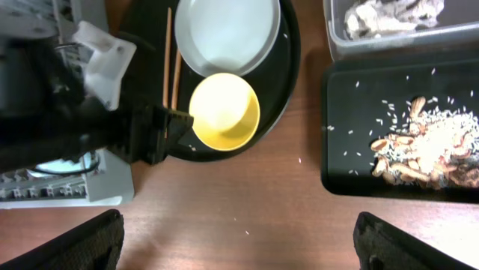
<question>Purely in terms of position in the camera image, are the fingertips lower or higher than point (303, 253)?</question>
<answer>In the camera image, the fingertips appear higher than point (303, 253).</answer>
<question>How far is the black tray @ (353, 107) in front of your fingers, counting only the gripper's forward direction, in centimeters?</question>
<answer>Approximately 27.7 cm.</answer>
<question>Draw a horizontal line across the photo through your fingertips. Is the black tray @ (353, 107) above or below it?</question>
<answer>In the photo, the black tray @ (353, 107) is above the fingertips.</answer>
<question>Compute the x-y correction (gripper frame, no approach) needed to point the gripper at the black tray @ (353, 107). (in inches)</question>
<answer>Move the gripper 6.8 in right and 1.7 in down.</answer>
